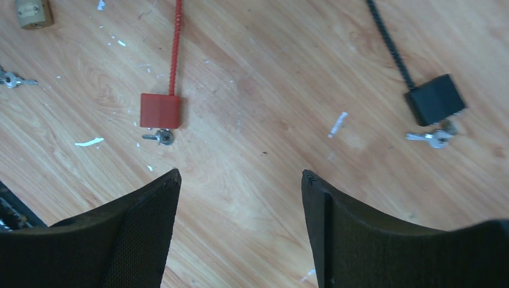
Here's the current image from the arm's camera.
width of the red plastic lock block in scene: 3.4 centimeters
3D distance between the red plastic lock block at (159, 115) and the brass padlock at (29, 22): 16.4 centimeters
